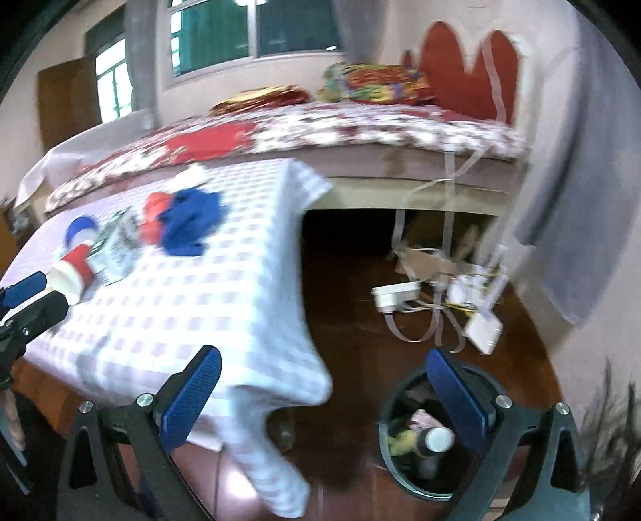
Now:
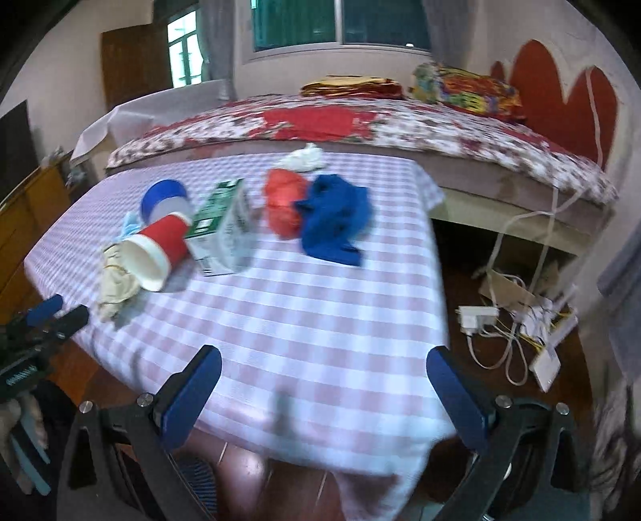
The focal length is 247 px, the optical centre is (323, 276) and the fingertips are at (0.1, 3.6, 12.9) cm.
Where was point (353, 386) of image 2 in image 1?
[175, 342]
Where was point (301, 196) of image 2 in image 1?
[165, 210]
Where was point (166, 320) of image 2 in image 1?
[80, 321]
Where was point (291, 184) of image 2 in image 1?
[159, 202]
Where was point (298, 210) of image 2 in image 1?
[161, 222]
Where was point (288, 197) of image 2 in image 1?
[155, 213]
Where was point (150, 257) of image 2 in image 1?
[67, 277]
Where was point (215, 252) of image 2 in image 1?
[107, 265]
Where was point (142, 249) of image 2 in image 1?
[61, 272]
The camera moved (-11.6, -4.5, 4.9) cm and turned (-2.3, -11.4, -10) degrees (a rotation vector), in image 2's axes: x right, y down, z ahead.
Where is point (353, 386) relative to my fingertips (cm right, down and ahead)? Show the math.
In image 1: (175, 342)
Lens distortion: too large to triangulate
Depth by eye ≈ 15.3 cm
Right of the camera ≈ 2.1 cm
Down from the camera ≈ 7.4 cm
From the fingertips = (right, down, depth) − fingertips = (2.1, 7.4, 15.3) − (0.1, 3.6, 12.9) = (2.0, 3.8, 2.4) cm
Between the fingers? no
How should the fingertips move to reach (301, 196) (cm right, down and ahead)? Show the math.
In image 1: (165, 210)
Lens distortion: too large to triangulate
Depth by eye ≈ 26.6 cm
Right of the camera ≈ -2.5 cm
Down from the camera ≈ -9.0 cm
From the fingertips = (right, down, depth) − fingertips = (-2.5, -9.0, 26.6) − (0.1, 3.6, 12.9) = (-2.6, -12.6, 13.7) cm
Between the fingers? no
